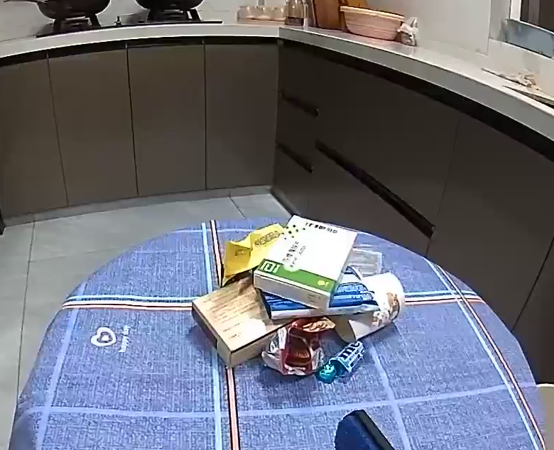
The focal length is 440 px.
Tell me: the brown box @ column 236, row 316 or the blue checked cloth @ column 145, row 448, which is nearer the camera?

The blue checked cloth

the depth at the small blue wrapper @ column 342, row 360?

40.4 cm

How far is the blue checked cloth @ column 145, row 448 located from the brown box @ column 236, row 316?

15.5 cm

From the camera's point of view, is point column 165, row 80 or the red foil wrapper @ column 295, row 346 farther away?

Point column 165, row 80

Say which is nearer to the lens: point column 305, row 8 or the yellow wrapper @ column 246, row 245.

The yellow wrapper @ column 246, row 245

Is distance camera to point column 271, row 16 smaller than 80 cm? Write 1 for yes and 0 for no.

0

